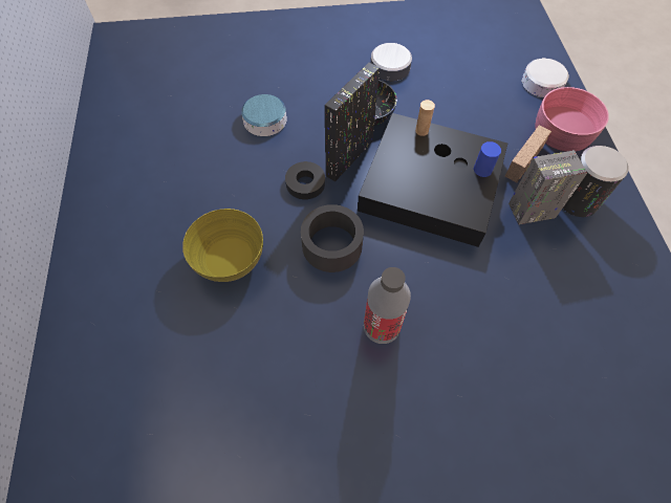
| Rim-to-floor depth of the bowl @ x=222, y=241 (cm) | 5.3 cm |
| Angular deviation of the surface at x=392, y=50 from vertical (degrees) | 90 deg |
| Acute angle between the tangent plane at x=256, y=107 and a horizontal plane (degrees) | 0 deg |
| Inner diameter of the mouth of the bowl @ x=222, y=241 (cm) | 12.3 cm |
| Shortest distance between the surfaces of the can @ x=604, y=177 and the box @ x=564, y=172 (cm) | 1.6 cm |
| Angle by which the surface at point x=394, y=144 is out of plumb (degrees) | 90 deg |
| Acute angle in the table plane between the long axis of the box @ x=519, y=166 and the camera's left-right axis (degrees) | 53 deg |
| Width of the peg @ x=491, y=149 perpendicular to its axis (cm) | 3.2 cm |
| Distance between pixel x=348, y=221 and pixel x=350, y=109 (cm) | 18.1 cm |
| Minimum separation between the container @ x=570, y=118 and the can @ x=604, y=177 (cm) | 7.4 cm |
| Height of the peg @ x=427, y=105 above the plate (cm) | 6.3 cm |
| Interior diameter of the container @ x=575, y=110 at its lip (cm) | 11.7 cm |
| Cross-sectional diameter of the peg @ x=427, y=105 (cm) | 2.4 cm |
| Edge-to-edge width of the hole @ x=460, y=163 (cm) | 2.4 cm |
